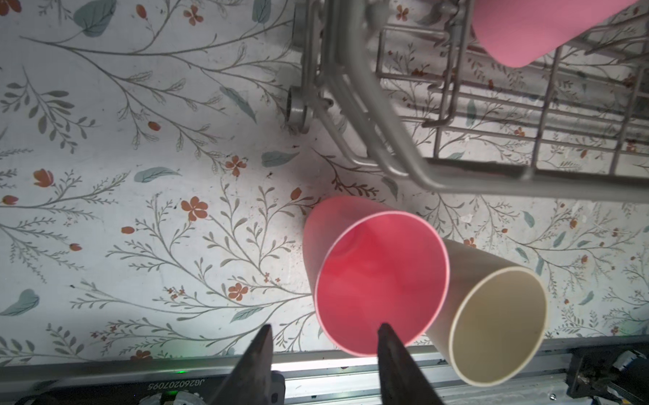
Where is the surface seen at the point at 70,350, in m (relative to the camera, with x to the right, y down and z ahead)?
(-0.206, 0.112, 0.198)

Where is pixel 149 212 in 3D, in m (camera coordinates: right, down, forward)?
(-0.138, 0.007, 0.192)

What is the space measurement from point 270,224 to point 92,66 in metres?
0.16

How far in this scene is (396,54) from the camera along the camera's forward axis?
0.689ft

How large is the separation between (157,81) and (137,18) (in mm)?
39

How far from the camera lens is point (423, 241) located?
14.8cm

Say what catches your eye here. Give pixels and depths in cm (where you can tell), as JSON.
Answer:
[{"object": "beige plastic tumbler", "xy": [500, 320], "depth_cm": 18.3}, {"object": "upright pink plastic tumbler", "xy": [381, 279], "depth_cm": 19.0}, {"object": "grey wire dish rack", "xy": [466, 176]}]

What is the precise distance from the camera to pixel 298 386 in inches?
9.92

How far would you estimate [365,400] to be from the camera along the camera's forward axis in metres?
0.28

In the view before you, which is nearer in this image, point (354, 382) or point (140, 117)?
point (140, 117)

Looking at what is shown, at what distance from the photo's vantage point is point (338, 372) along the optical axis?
26.2cm

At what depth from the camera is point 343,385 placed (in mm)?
265

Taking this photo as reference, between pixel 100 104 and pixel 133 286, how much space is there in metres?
0.13

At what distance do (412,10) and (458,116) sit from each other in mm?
98

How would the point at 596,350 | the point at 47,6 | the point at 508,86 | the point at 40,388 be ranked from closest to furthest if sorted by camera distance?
the point at 47,6, the point at 40,388, the point at 508,86, the point at 596,350

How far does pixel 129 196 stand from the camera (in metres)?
0.19

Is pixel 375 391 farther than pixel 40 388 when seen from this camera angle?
Yes

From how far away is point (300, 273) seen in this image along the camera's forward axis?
0.752ft
